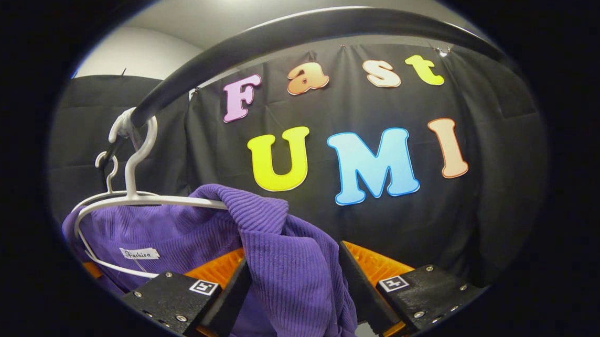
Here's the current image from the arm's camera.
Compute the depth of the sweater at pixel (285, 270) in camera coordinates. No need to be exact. 10cm
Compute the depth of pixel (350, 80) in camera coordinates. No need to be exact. 70cm
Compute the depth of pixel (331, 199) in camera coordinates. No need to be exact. 65cm
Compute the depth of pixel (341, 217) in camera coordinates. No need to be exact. 63cm
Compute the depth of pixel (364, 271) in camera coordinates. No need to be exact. 9cm
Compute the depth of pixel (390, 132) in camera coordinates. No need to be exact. 61cm
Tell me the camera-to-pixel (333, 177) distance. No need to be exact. 66cm
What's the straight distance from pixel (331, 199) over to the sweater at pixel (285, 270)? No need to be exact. 57cm
